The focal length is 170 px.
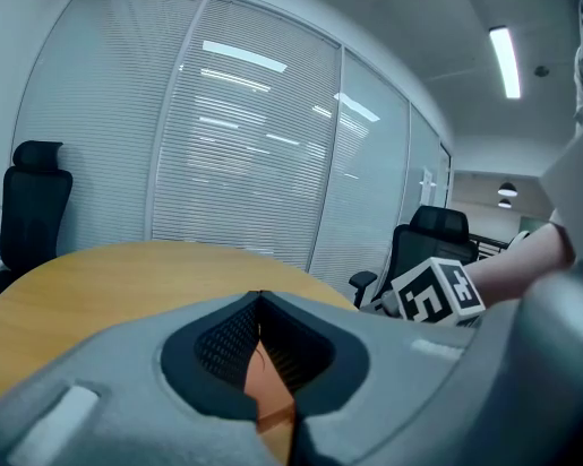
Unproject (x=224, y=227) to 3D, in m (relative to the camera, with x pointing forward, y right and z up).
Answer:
(0.960, -0.394, 0.025)

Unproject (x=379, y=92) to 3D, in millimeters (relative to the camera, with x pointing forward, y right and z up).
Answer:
(1258, 912, 1300)

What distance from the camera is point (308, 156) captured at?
3.559 ft

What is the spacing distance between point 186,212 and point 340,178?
109.5 cm

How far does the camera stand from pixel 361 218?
1499mm

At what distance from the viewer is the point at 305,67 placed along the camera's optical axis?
0.877 m

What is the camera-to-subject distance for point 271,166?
3.229ft

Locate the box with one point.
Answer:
(267, 390)

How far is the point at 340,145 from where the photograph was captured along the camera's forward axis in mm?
1179

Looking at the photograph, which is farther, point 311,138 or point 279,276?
point 311,138

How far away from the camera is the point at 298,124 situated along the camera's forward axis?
0.985 m

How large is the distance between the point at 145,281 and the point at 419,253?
1.354 meters

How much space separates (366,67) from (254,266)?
1.915m

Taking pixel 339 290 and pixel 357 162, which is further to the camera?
pixel 339 290

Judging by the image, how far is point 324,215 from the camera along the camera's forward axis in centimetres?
127.4

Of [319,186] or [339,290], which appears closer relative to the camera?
[319,186]

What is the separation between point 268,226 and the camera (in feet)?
3.595

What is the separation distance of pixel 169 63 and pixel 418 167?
2628 millimetres
